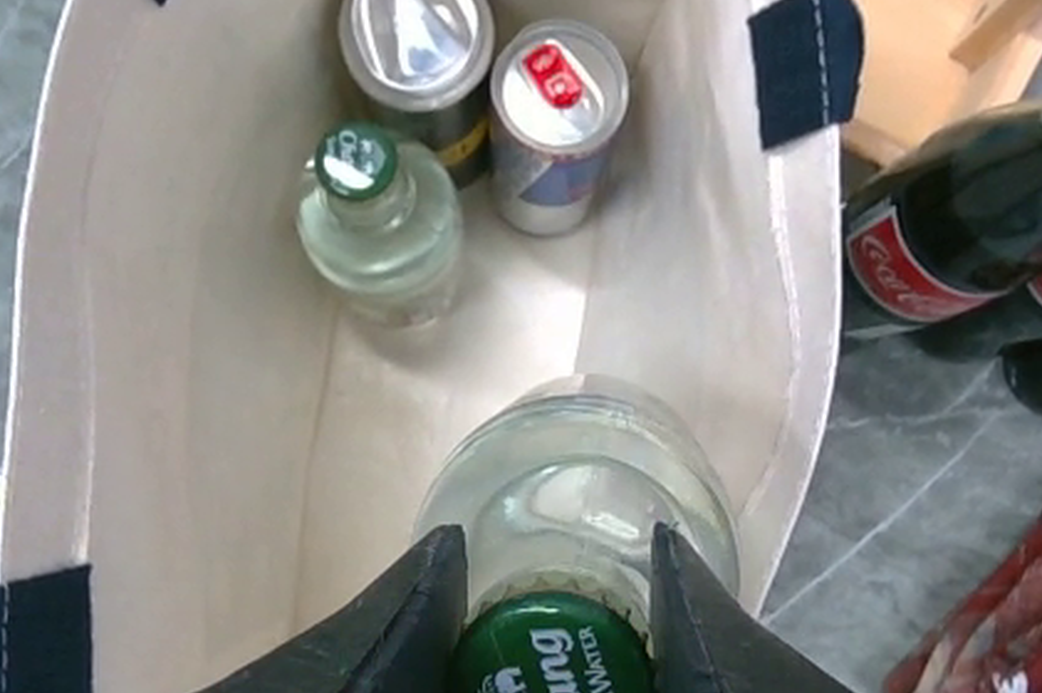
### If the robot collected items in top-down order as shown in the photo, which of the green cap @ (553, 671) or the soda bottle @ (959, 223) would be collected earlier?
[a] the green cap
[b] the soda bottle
b

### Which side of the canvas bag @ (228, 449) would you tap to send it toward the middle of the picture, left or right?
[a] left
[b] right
a

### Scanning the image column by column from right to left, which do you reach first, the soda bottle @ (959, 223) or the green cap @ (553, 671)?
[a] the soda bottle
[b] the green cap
a

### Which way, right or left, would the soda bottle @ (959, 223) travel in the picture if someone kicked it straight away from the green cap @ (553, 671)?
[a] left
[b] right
b

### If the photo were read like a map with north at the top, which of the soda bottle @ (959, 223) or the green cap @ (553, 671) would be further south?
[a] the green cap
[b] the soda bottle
a

